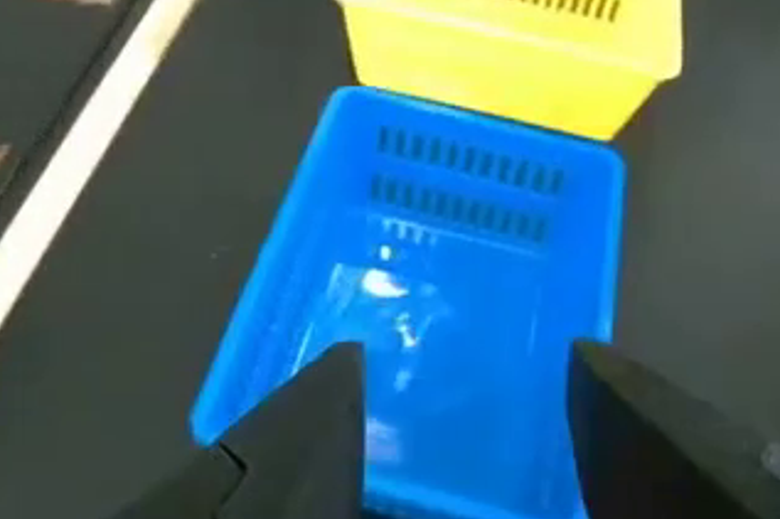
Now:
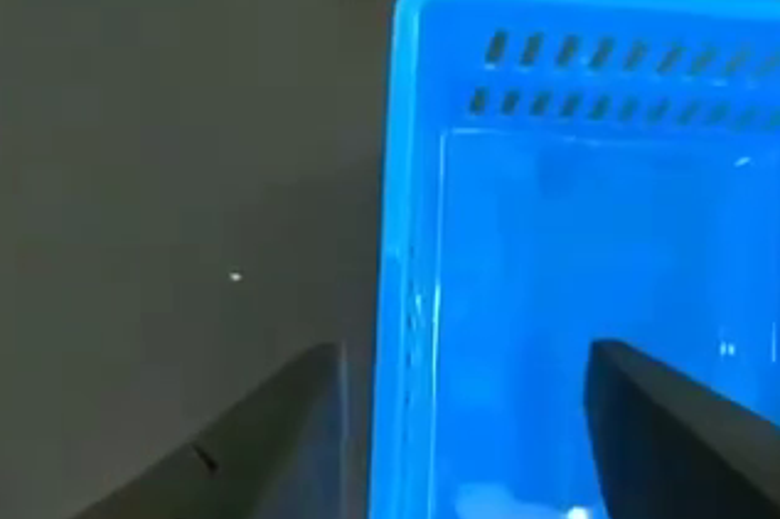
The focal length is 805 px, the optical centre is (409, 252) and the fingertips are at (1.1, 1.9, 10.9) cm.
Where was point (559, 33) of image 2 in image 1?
[412, 131]
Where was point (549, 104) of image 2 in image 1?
[413, 195]
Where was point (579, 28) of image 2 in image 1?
[424, 129]
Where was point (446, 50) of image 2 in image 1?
[354, 136]
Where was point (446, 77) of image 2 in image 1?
[353, 159]
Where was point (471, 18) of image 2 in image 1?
[372, 114]
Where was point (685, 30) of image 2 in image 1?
[481, 139]
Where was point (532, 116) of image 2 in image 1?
[405, 207]
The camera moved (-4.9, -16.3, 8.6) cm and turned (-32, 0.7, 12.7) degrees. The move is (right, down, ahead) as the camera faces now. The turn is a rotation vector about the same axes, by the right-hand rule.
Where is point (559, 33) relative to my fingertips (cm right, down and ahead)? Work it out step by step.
Match in image 1: (412, 131)
Lens distortion: small
Without the rotation = (412, 131) rotated by (32, -0.7, -12.7) degrees = (306, -427)
Shift in y = -427 - 33 = -460 px
Pixels from centre = -427 - 252 = -679 px
Depth = (focal length · move down - pixels from centre · move ahead) / shift = (805 · (-16.3) - (-679) · 8.6) / (-460) = (-13121.5 - (-5839.4)) / (-460) = -7282.1 / (-460) = 15.8 cm
Right of the camera = (x - centre x) · depth / focal length = (559 - 409) · 15.8 / 805 = 2.9 cm
Down from the camera = (y - centre y) · depth / focal length = (33 - 252) · 15.8 / 805 = -4.3 cm
Offset = (right, down, depth) - fingertips = (2.9, -4.3, 15.8) - (1.1, 1.9, 10.9) = (1.8, -6.2, 4.9) cm
Between the fingers? no
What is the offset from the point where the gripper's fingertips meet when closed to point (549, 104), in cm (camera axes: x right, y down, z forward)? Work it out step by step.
Match in image 1: (413, 195)
Lens distortion: small
Without the rotation = (413, 195) rotated by (32, -0.7, -12.7) degrees = (328, -327)
Shift in y = -327 - 104 = -431 px
Pixels from centre = -327 - 252 = -579 px
Depth = (focal length · move down - pixels from centre · move ahead) / shift = (805 · (-16.3) - (-579) · 8.6) / (-431) = (-13121.5 - (-4979.4)) / (-431) = -8142.1 / (-431) = 18.9 cm
Right of the camera = (x - centre x) · depth / focal length = (549 - 409) · 18.9 / 805 = 3.3 cm
Down from the camera = (y - centre y) · depth / focal length = (104 - 252) · 18.9 / 805 = -3.5 cm
Offset = (right, down, depth) - fingertips = (3.3, -3.5, 18.9) - (1.1, 1.9, 10.9) = (2.2, -5.4, 8.0) cm
Between the fingers? no
